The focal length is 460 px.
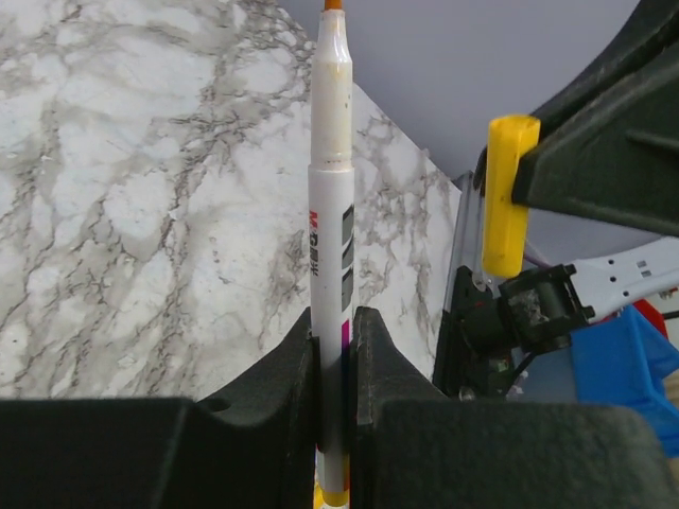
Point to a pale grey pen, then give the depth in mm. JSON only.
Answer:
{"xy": [331, 211], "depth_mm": 97}

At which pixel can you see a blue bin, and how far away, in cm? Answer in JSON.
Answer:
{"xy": [629, 371], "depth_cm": 64.5}

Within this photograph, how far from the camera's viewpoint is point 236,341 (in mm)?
363

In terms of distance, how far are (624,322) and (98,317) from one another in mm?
711

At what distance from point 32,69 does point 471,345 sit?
49.5cm

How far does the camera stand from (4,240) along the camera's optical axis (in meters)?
0.29

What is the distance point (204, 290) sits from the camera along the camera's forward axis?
1.193 ft

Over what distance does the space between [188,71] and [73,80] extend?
111mm

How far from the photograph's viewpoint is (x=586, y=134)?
0.11 metres

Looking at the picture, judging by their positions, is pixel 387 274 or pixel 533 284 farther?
pixel 387 274

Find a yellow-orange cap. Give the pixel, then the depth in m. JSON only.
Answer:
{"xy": [505, 195], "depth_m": 0.115}

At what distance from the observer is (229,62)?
1.630 feet

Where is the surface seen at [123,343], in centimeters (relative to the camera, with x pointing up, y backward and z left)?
(-5.9, -31.0, 14.2)

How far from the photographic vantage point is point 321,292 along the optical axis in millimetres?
104

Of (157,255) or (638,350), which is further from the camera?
(638,350)

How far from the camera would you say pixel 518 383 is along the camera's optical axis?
0.59m

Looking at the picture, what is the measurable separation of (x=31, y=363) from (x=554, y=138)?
0.973 ft

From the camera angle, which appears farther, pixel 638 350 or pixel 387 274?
pixel 638 350

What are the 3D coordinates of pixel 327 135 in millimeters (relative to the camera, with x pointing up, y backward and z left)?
(24, -91, 2)

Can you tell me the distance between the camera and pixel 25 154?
1.053 feet
